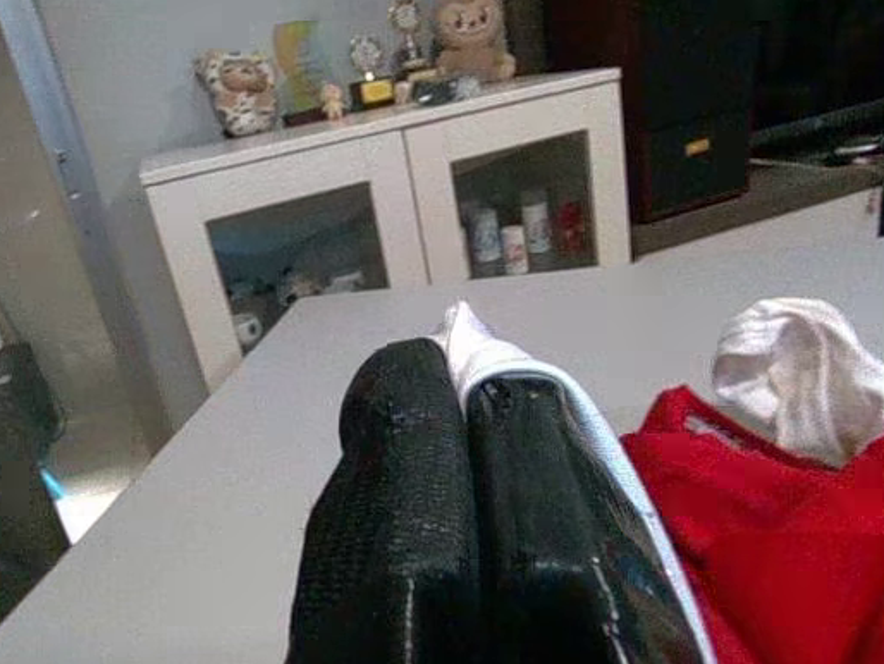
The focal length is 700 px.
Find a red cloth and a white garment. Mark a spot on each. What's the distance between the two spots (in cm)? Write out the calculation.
Red cloth: at (809, 559), depth ≈ 24.8 cm
White garment: at (793, 367), depth ≈ 38.9 cm
Difference in the image plane ≈ 9.7 cm
Depth difference = 38.9 - 24.8 = 14.1 cm
Distance = √(difference in the image plane² + depth difference²) = √(9.7² + 14.1²) = 17.1 cm
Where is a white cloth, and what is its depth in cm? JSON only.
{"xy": [477, 356], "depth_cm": 9.0}
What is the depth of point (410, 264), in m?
1.094
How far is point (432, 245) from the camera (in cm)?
109.7
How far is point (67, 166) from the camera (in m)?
1.301
